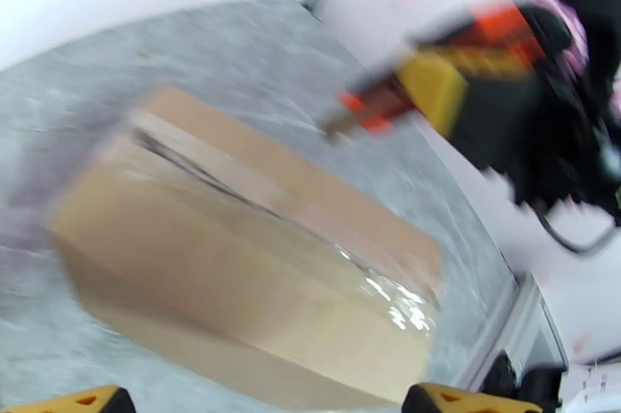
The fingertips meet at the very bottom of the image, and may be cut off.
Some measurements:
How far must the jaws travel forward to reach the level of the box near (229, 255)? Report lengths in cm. 9.7
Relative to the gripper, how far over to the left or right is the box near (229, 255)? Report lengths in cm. 2.3 to the left
